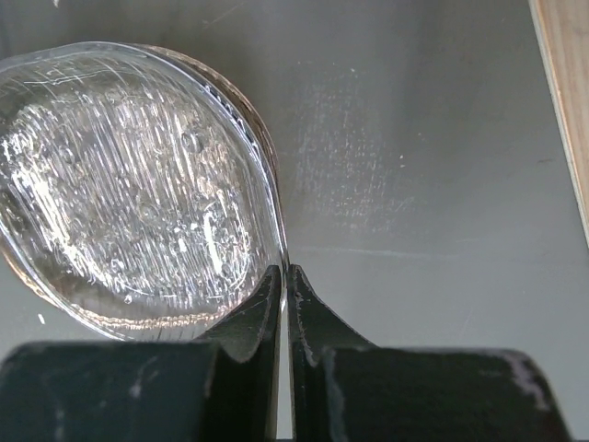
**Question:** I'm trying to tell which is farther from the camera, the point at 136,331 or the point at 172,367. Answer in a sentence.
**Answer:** The farther one is the point at 136,331.

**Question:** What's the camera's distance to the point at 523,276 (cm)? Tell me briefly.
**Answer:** Maybe 23.9 cm.

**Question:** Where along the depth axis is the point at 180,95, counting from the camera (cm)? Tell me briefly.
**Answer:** Depth: 14.5 cm.

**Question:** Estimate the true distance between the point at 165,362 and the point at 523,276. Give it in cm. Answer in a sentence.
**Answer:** They're about 26.5 cm apart.

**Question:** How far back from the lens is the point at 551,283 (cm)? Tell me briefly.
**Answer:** Close to 24.2 cm.

